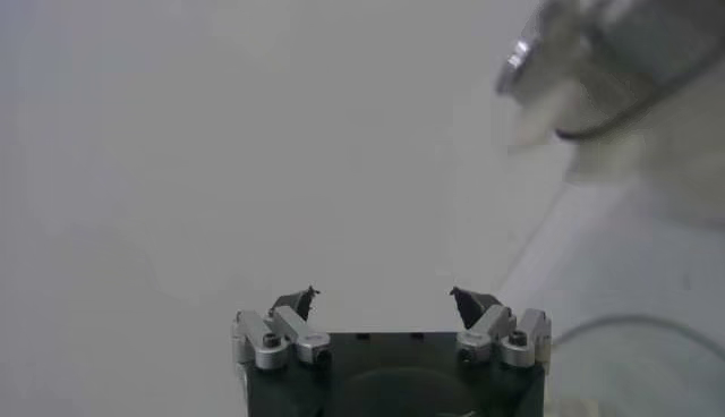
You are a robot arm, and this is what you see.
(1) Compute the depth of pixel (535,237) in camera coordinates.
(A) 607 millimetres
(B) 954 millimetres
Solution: A
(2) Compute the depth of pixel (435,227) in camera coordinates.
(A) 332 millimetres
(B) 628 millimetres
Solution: B
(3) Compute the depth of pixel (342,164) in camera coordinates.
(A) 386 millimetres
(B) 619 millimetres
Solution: B
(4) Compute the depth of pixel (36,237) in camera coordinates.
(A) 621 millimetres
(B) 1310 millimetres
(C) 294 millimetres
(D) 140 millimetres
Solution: A
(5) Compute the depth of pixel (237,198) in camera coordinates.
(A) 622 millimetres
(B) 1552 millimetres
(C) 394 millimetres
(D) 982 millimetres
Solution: A
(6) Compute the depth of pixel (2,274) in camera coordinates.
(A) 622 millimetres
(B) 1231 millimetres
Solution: A
